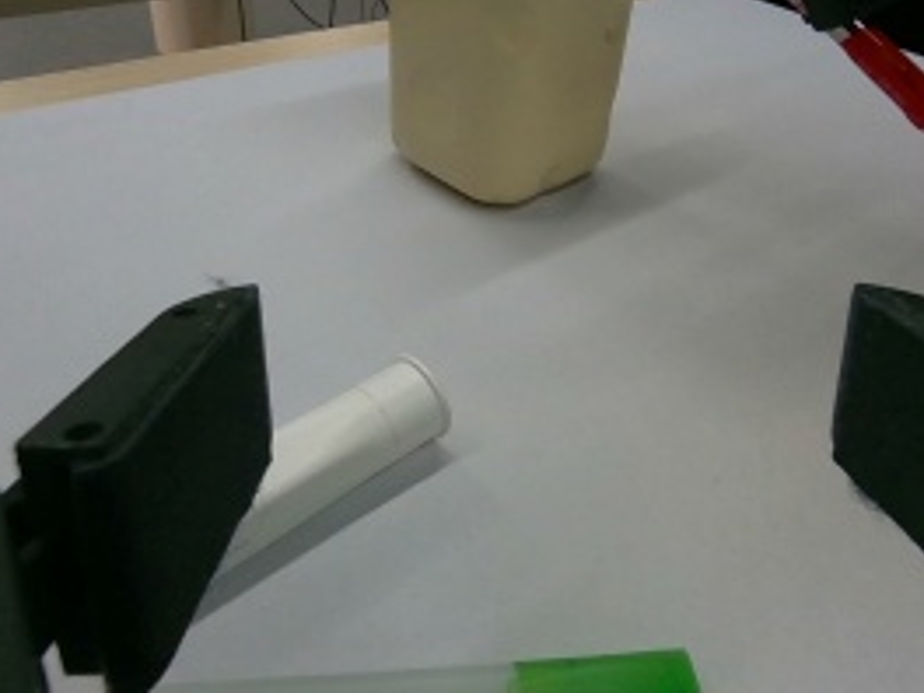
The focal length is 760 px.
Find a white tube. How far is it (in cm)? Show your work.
Position in the image: (383, 421)
Endpoints: (293, 421), (340, 494)
Size in the image = √((340 - 293)² + (494 - 421)²) = 87 px
Actual size ≈ 2.3 cm
Distance = focal length · actual size / size in the image = 760 · 2.3 / 87 = 20.1 cm
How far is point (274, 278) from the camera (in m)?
0.288
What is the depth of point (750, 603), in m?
0.194
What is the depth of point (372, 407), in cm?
20.8
